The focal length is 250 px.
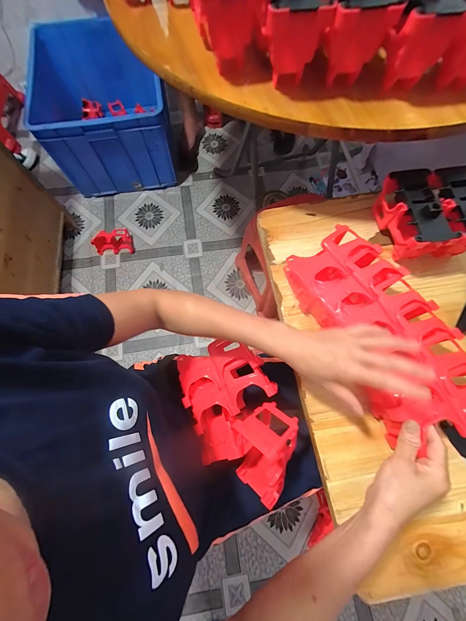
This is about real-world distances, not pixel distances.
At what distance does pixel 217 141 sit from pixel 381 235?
1.224 metres

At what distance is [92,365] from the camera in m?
0.245

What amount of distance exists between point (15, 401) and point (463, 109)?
2.168 feet

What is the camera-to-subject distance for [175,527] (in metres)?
0.235

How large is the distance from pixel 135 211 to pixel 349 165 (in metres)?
1.103

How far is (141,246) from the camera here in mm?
1150

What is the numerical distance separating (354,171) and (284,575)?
151.6 cm

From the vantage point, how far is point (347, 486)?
372 mm

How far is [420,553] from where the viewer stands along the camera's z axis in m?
0.343

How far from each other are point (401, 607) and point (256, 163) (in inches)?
63.97

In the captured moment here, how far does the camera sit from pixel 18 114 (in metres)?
1.235

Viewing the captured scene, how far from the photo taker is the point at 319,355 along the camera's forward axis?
1.042 feet

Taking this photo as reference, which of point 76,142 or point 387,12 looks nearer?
point 387,12

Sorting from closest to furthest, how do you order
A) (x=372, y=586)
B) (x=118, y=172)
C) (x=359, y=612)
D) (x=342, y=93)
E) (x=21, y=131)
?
(x=372, y=586) → (x=342, y=93) → (x=359, y=612) → (x=118, y=172) → (x=21, y=131)

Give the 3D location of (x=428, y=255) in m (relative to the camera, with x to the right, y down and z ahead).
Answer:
(0.385, -0.108, 0.488)

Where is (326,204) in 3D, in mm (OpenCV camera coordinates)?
(201, -228, 533)

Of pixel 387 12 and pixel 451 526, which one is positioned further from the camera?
pixel 451 526

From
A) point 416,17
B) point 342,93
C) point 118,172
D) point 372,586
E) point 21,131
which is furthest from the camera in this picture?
point 21,131

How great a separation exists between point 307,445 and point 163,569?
1.060ft

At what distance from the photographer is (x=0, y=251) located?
785 millimetres

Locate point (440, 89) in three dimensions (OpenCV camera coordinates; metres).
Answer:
(0.312, -0.331, 0.371)

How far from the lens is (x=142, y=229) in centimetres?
116.3

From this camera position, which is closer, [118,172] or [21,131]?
[118,172]
